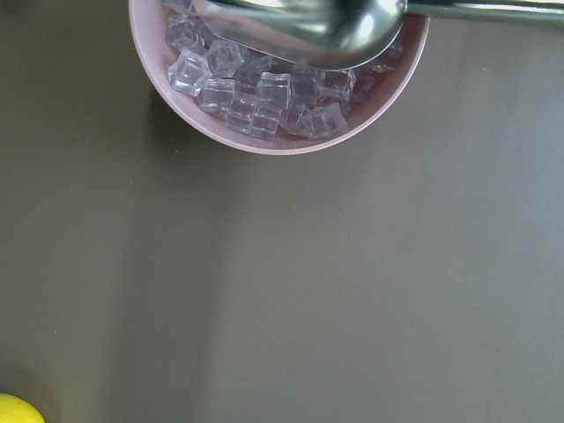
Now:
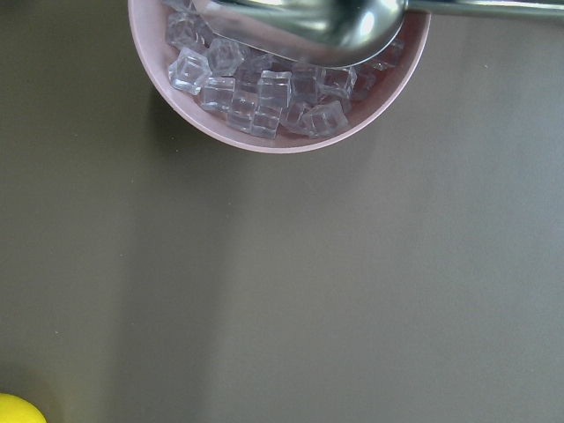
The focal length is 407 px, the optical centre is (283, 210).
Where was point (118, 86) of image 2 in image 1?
[118, 87]
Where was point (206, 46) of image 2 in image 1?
[206, 47]
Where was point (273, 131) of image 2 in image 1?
[273, 133]
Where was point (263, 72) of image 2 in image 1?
[263, 74]
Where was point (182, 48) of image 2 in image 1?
[182, 49]
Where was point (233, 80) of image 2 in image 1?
[232, 82]
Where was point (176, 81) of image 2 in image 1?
[176, 82]
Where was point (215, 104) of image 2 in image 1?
[215, 105]
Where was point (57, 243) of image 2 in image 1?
[56, 243]
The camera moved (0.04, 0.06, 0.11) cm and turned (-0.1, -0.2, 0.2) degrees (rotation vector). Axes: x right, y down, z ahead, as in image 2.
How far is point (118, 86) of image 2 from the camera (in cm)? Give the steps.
Match in image 1: (118, 87)
Lens distortion: small
Corrected for the turn = (118, 87) rotated by (0.1, 0.2, -0.2) degrees = (119, 87)
Parallax in x = 119 - 118 = 1 px, too small to triangulate
Estimated depth ≈ 36.4 cm
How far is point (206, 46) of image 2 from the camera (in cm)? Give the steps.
Match in image 1: (206, 47)
Lens distortion: small
Corrected for the turn = (206, 47) rotated by (0.1, 0.2, -0.2) degrees = (207, 47)
Parallax in x = 207 - 206 = 1 px, too small to triangulate
Estimated depth ≈ 30.2 cm
